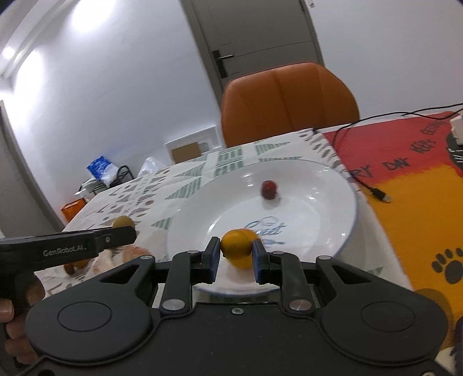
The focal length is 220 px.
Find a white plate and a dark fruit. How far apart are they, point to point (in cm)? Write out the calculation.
White plate: at (311, 222), depth ≈ 22.1 cm
Dark fruit: at (269, 187), depth ≈ 27.2 cm
Difference across the image ≈ 5.5 cm
Depth difference = 27.2 - 22.1 = 5.1 cm
Total distance = √(difference across the image² + depth difference²) = √(5.5² + 5.1²) = 7.5 cm
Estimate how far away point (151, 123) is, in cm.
166.5
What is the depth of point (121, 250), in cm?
29.4
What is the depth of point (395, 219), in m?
0.192
